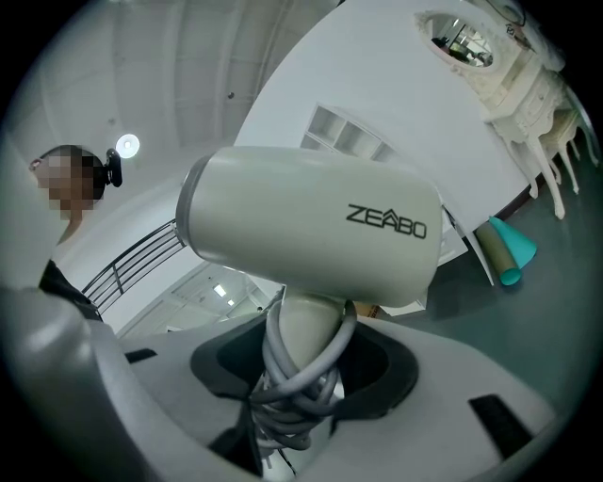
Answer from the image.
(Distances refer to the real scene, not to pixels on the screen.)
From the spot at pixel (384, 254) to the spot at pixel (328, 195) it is 1.6 inches.
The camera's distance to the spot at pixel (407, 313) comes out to 41.8 inches.
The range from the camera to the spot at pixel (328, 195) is 2.7 inches.
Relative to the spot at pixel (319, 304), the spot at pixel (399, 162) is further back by 36.4 inches.
